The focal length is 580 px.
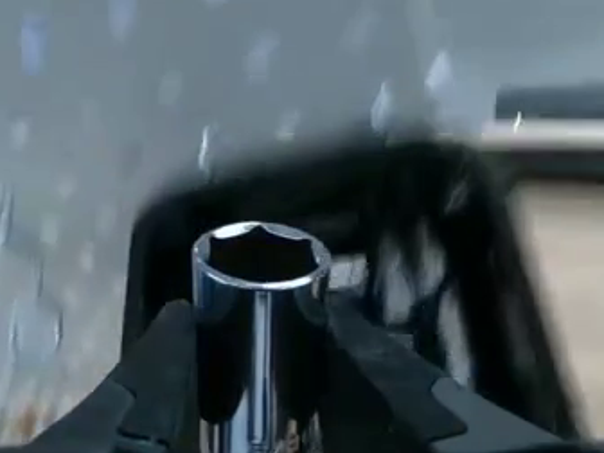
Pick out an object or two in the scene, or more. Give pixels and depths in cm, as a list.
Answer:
- chrome socket [252,351]: 9.3 cm

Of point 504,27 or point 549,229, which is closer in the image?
point 549,229

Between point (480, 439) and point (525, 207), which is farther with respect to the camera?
point (525, 207)

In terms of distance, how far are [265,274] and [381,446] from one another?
0.038 m

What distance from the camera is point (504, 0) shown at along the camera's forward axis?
1.493 meters

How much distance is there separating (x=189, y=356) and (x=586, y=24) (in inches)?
60.69

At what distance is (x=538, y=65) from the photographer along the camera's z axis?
1387 millimetres

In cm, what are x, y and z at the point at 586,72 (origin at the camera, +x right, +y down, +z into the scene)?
(59.6, -32.8, 134.6)

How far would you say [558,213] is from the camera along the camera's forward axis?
0.371 m

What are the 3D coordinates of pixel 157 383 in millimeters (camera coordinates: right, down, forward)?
(-18, 20, 70)

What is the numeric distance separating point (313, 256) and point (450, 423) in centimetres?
4.3

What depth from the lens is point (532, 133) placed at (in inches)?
15.23

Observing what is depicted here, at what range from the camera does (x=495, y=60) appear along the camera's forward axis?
1423mm

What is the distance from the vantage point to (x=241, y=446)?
0.319 feet

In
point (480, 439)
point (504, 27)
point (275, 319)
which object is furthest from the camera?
point (504, 27)

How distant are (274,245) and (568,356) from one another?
0.281 metres

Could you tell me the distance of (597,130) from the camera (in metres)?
0.379

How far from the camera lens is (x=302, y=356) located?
3.88 inches
